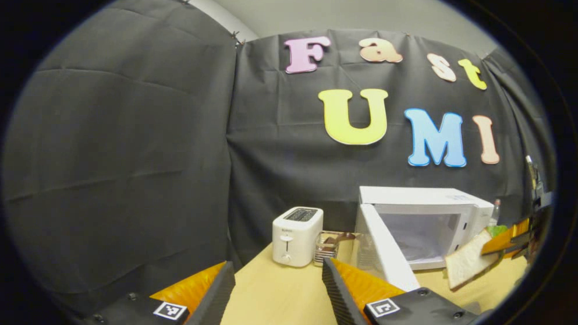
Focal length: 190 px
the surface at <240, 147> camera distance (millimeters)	1002
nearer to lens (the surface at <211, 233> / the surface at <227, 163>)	surface at <211, 233>
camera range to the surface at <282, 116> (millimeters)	969
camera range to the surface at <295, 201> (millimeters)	933
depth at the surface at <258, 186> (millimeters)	987
